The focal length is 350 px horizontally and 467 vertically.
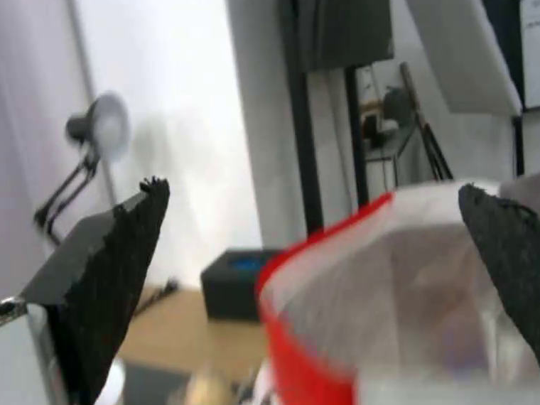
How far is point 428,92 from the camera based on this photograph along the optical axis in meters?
2.669

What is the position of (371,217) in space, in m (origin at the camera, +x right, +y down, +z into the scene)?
(0.085, 0.009, 0.289)

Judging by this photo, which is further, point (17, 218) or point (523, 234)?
point (17, 218)

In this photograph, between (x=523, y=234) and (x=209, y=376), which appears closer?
(x=523, y=234)

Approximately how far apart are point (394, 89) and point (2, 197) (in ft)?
7.316

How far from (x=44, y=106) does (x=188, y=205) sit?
23.68 inches

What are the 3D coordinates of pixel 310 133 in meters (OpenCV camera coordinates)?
(0.106, -0.134, 0.892)

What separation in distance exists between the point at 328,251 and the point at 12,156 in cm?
138.5

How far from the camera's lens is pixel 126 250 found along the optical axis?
0.100 meters

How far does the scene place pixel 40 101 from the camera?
3.853ft

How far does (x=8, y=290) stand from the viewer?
122.4 cm

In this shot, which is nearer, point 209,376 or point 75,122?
point 209,376

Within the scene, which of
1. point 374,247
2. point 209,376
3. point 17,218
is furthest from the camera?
point 17,218

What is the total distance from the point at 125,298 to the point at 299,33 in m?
0.784

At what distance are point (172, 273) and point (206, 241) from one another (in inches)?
7.19

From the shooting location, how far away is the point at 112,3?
0.963 metres

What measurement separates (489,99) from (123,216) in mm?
1916

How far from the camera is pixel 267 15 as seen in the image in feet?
2.960

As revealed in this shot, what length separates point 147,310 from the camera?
992 mm

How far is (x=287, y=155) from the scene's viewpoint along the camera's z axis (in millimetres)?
986

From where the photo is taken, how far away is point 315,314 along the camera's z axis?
0.897 feet

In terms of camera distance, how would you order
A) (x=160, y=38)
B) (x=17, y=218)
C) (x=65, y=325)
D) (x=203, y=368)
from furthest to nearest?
(x=17, y=218), (x=160, y=38), (x=203, y=368), (x=65, y=325)

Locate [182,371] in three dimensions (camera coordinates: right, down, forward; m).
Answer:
(-0.179, 0.262, 0.730)
